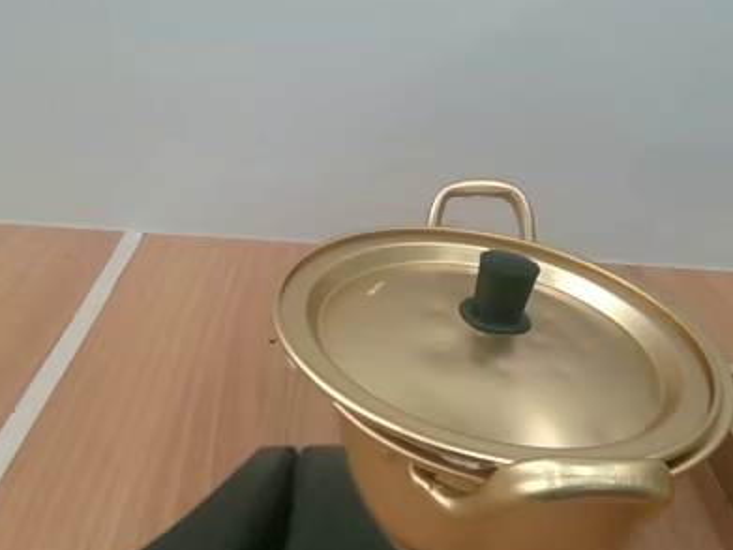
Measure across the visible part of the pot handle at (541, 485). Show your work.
Physical size: about 7.8 cm
Endpoints: (423, 489), (672, 481)
Apparent size = sqrt((672 - 423)^2 + (489 - 481)^2) = 249 px
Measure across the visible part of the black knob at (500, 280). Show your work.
Physical size: about 3.2 cm
Endpoints: (491, 333), (505, 252)
Apparent size = sqrt((505 - 491)^2 + (333 - 252)^2) = 82 px
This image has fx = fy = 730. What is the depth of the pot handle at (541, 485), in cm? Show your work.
Distance = focal length * physical size / apparent size = 730 * 7.8 / 249 = 22.9 cm
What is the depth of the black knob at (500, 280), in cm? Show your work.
Distance = focal length * physical size / apparent size = 730 * 3.2 / 82 = 28.5 cm
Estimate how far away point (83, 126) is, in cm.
44.9
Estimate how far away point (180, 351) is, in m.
0.381
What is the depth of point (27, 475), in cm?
30.0
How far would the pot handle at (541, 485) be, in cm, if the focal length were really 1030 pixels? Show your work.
Distance = focal length * physical size / apparent size = 1030 * 7.8 / 249 = 32.3 cm
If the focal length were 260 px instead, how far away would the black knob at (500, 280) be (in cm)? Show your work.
Distance = focal length * physical size / apparent size = 260 * 3.2 / 82 = 10.1 cm
